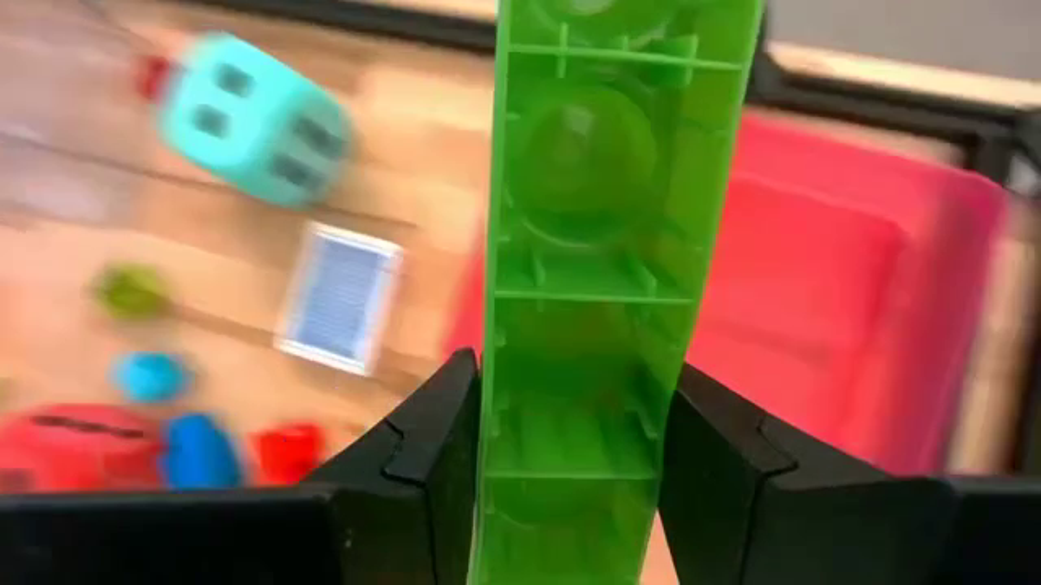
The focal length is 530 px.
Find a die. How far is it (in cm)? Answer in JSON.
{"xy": [251, 121], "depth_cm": 31.0}
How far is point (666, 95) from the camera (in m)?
0.079
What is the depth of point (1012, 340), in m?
0.298
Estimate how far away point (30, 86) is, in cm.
43.3
